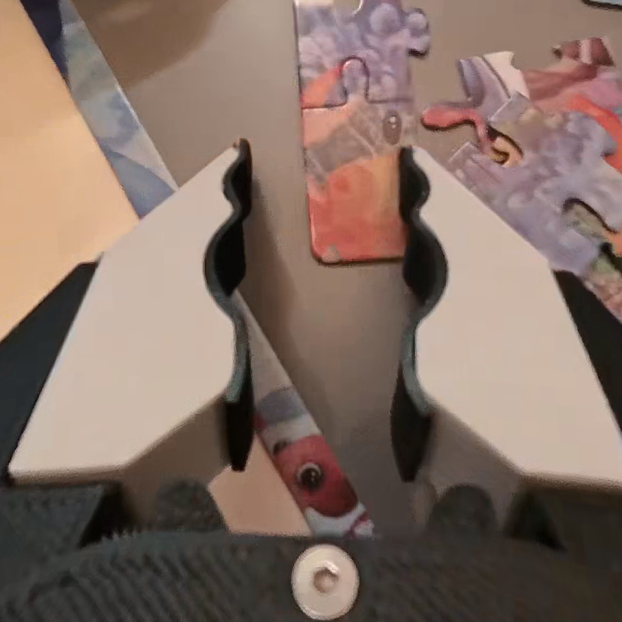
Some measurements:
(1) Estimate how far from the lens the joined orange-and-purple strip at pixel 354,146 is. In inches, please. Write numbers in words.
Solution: six inches
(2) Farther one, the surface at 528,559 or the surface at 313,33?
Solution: the surface at 313,33
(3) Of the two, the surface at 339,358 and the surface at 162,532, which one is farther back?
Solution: the surface at 339,358
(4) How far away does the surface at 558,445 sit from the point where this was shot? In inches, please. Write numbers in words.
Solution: three inches
